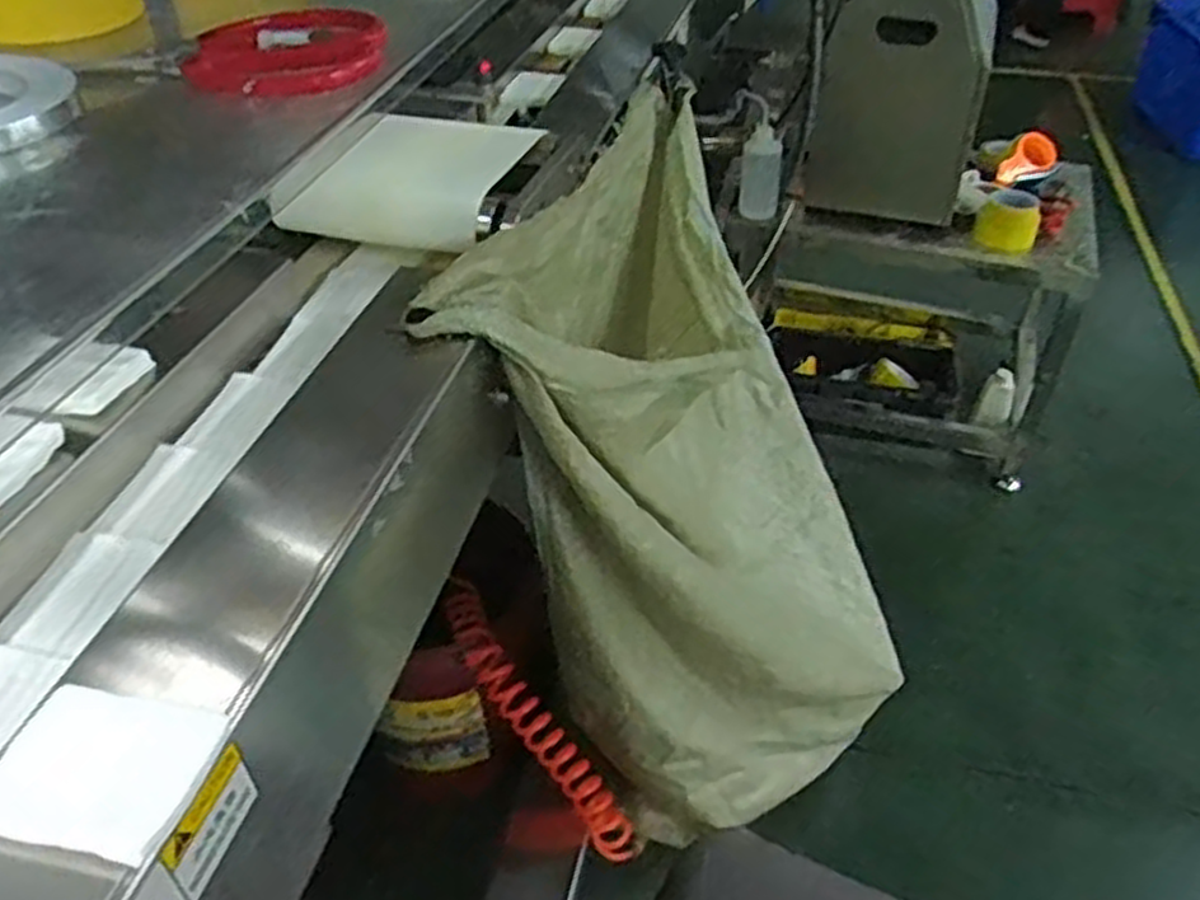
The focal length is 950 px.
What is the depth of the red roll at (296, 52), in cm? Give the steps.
Endpoints: (179, 66), (386, 44)
Real size ≈ 10.7 cm
Apparent size = √((386 - 179)² + (66 - 44)²) = 208 px
Distance from the camera = focal length · real size / apparent size = 950 · 10.7 / 208 = 48.9 cm
